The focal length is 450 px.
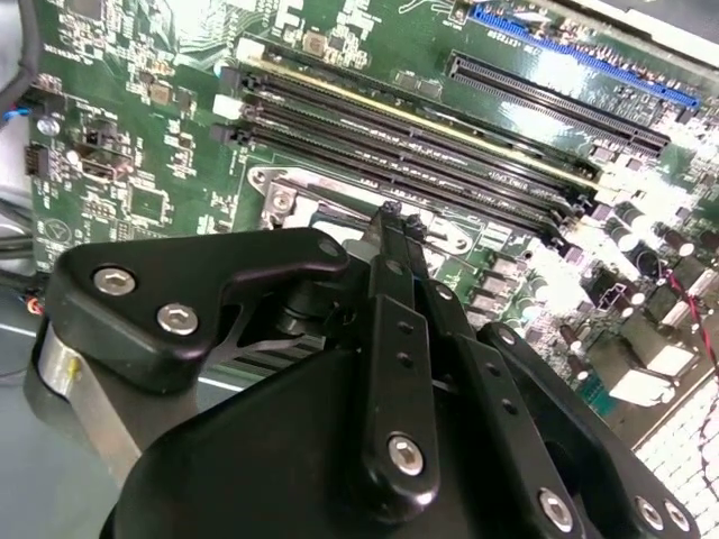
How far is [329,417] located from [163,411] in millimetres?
26

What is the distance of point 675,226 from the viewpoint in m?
0.20

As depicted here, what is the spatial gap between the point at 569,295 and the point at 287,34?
0.17 m

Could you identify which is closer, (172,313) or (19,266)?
(172,313)

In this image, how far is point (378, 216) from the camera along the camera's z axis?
0.512ft

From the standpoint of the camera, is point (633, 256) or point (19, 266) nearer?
point (633, 256)

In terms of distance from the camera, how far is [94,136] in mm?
176

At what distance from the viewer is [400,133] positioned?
0.18 meters

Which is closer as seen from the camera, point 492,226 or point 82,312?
point 82,312

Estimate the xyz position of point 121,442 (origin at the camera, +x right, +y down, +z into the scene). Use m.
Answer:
(-0.034, 0.026, 0.064)

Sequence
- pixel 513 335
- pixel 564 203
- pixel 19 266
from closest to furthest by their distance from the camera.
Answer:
pixel 513 335
pixel 564 203
pixel 19 266

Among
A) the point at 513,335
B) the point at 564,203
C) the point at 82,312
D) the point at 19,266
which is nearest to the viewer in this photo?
the point at 82,312

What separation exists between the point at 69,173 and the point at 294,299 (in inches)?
5.89

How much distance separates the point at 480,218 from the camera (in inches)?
7.66

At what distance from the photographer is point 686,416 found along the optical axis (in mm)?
197

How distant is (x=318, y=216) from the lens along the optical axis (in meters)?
0.19

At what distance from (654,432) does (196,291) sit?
0.23m

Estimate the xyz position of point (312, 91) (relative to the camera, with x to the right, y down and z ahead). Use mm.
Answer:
(-17, -66, 168)

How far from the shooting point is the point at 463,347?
0.10m

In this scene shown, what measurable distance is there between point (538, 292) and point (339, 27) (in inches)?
5.57

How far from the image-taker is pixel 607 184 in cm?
16.9

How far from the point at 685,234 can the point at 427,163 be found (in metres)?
0.12

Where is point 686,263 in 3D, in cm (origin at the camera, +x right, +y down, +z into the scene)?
(14.9, -0.2, 19.9)
